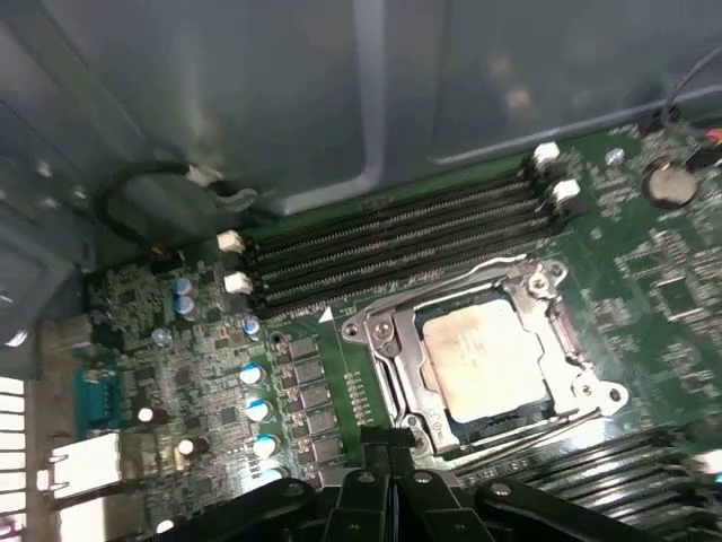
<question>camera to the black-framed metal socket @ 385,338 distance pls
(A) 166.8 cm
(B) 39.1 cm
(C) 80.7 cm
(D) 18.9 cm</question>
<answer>D</answer>
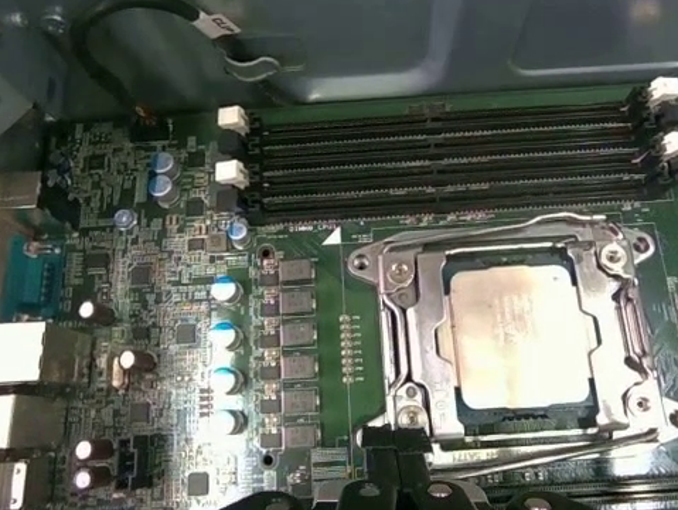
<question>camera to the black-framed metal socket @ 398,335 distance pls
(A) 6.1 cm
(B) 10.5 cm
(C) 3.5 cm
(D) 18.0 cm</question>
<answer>D</answer>
